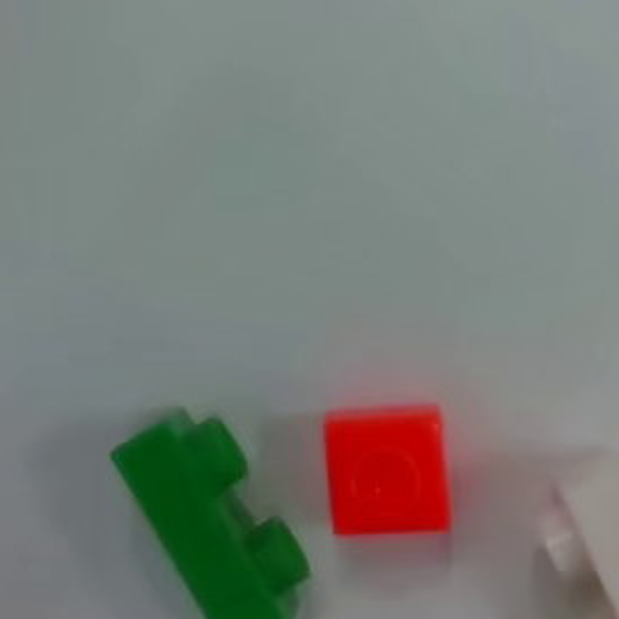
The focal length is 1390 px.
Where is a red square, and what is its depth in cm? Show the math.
Position in the image: (386, 455)
Edge pixels: (383, 408), (391, 532)
Apparent size = √((391 − 383)² + (532 − 408)²) = 124 px
Actual size ≈ 1.6 cm
Depth = focal length × actual size / apparent size = 1390 × 1.6 / 124 = 17.9 cm
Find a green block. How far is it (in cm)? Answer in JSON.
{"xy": [182, 466], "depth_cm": 18.2}
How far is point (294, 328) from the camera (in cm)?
19.4
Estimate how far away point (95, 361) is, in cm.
19.8
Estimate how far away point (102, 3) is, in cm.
19.8
